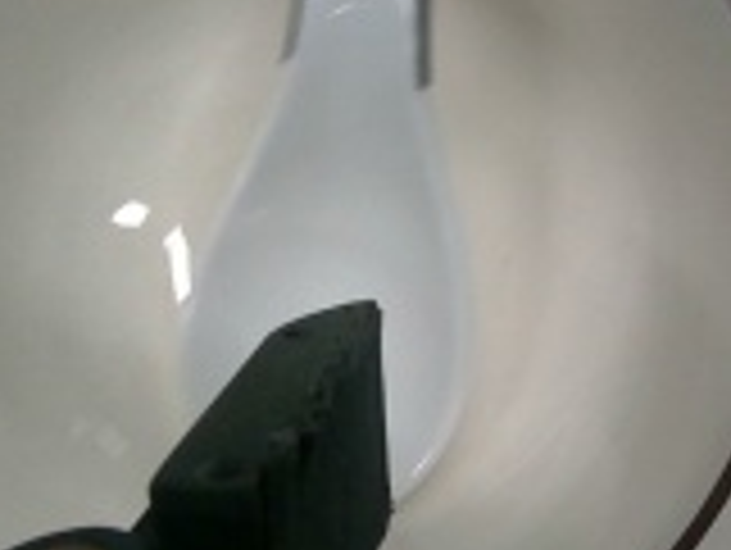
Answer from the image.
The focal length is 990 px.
Of the spot at (492,347) and the spot at (74,52), the camera is farther from the spot at (492,347).
The estimated depth of the spot at (483,275) from the camera is 17.1 cm.
The extra depth of the spot at (415,543) over the spot at (233,497) is 9.7 cm.
The camera sees the spot at (506,338) at a depth of 16.9 cm.
distance from the spot at (415,543) to the spot at (506,338) is roughly 3.8 cm
